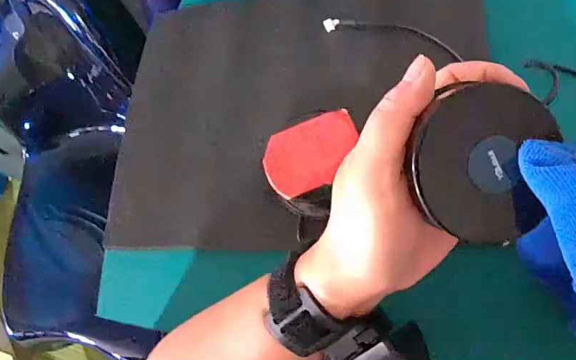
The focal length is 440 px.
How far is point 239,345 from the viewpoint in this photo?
0.244 metres

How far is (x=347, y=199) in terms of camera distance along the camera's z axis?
19.4 centimetres

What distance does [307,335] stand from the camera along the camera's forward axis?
8.81 inches

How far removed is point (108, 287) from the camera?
0.359 meters

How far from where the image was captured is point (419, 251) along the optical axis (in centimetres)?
21.2
